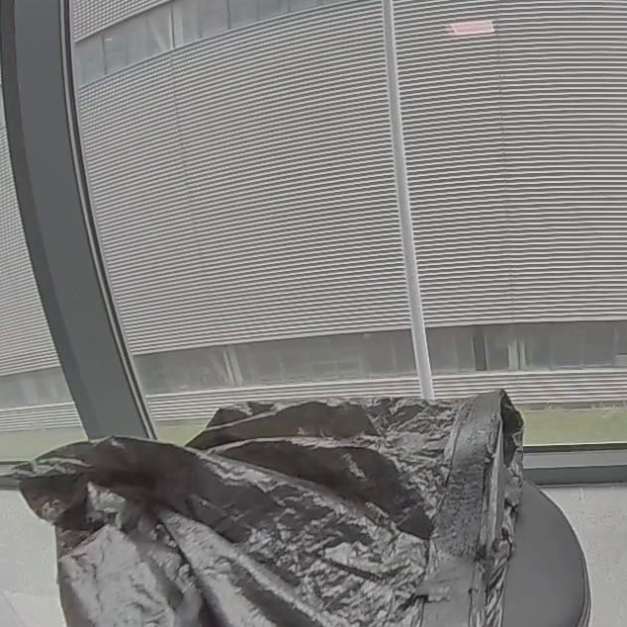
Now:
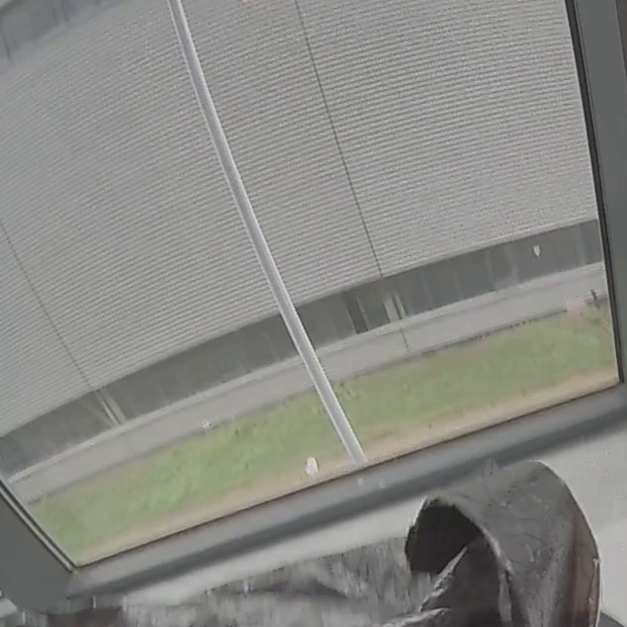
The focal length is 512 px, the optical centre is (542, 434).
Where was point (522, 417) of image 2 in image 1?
[585, 451]
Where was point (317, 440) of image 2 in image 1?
hidden
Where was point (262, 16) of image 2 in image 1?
[462, 53]
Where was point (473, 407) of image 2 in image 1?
[544, 428]
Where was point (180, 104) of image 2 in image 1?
[372, 110]
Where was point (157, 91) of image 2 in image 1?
[357, 95]
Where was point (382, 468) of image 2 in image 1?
hidden
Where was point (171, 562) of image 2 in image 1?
hidden
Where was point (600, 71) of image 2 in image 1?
out of view
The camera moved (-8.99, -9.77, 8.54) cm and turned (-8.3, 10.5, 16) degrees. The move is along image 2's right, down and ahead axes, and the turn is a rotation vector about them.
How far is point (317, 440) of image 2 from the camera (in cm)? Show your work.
In image 1: hidden, so can't triangulate
Depth by eye: about 99.8 cm
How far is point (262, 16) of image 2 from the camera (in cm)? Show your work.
In image 1: (462, 53)
Lens distortion: too large to triangulate
Depth by eye: about 56.4 cm
